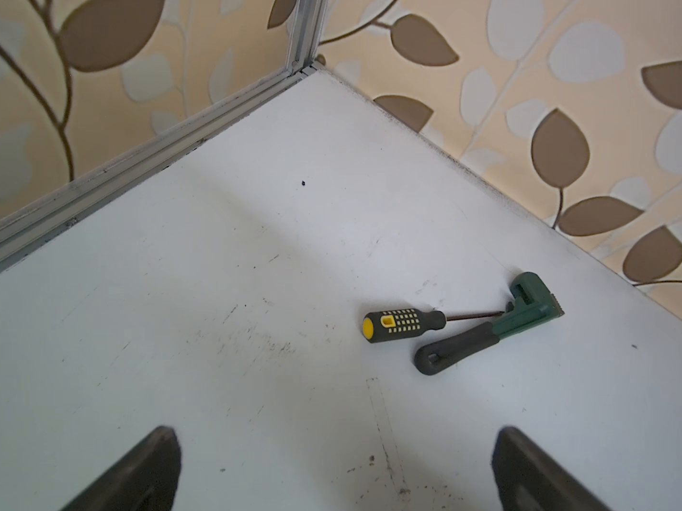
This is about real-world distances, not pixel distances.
<question>Straight-line distance, the spot at (663, 334) to the spot at (357, 30)?</question>
<answer>Best guess: 636 millimeters.</answer>
<question>Order the spot at (425, 149) and the spot at (403, 251) by distance to the camera: which is closest?</question>
<answer>The nearer one is the spot at (403, 251).</answer>
<question>Between the spot at (425, 149) and the spot at (475, 185), how far is it?</question>
<answer>~95 millimeters</answer>
<question>From where this photo was taken, how far away is the spot at (357, 30)?</question>
<answer>The depth is 520 millimeters.</answer>
<question>Depth to the spot at (663, 334), please.</question>
<answer>I'd say 478 millimeters.</answer>
<question>Estimate the true distance between the spot at (403, 251) and the spot at (172, 70).</question>
<answer>They're about 329 millimeters apart.</answer>
<question>What distance is the spot at (533, 373) from the camera at?</question>
<answer>355 millimeters or so.</answer>
<question>For this image, determine the depth of the spot at (475, 185).</question>
<answer>Looks like 512 millimeters.</answer>
